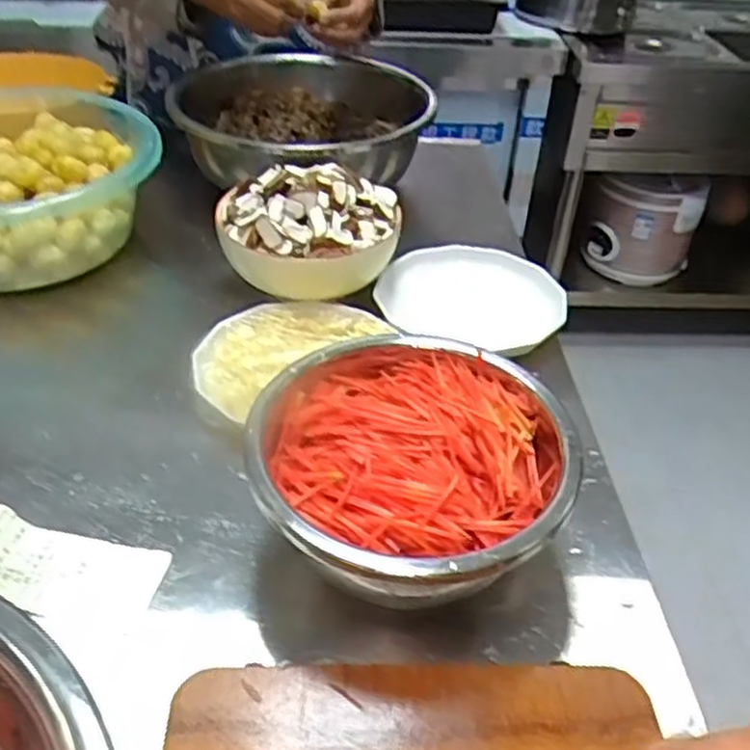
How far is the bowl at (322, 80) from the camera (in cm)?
103.5
